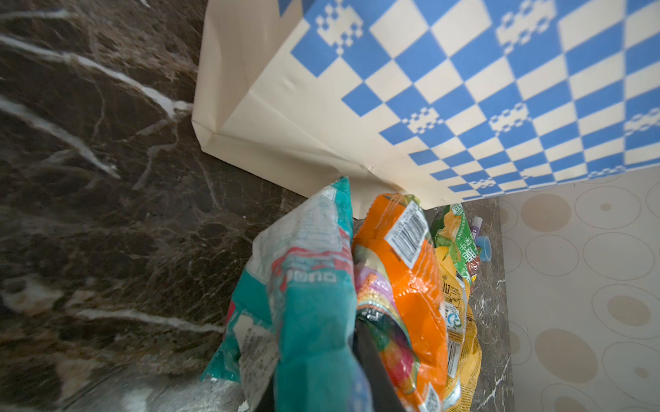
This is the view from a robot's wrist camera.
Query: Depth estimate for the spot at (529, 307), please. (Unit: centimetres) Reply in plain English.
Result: From the viewpoint of this photo, the spot at (529, 307) is 62.4 cm away.
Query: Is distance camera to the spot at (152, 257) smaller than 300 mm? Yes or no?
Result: Yes
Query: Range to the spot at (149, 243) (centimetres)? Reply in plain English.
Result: The spot at (149, 243) has a depth from the camera of 12.1 cm.
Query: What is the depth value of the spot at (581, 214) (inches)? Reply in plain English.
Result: Along the camera's viewing axis, the spot at (581, 214) is 23.7 in out.
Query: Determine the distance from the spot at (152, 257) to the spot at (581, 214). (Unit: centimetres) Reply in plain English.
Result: The segment joining the spot at (152, 257) and the spot at (581, 214) has a length of 89.5 cm.
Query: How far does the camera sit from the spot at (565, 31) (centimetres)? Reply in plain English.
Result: The camera is separated from the spot at (565, 31) by 6.2 cm.
